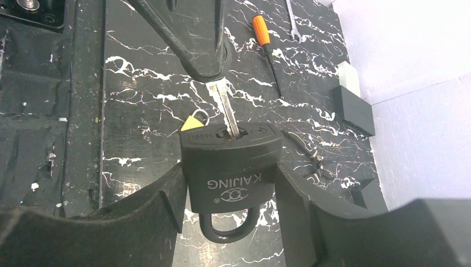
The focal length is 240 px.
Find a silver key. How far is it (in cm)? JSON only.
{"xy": [216, 86], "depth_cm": 12.5}
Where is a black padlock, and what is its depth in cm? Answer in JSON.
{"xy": [228, 165], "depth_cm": 12.5}
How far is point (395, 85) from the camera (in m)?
0.667
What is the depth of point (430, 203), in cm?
3.5
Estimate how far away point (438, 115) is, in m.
0.585
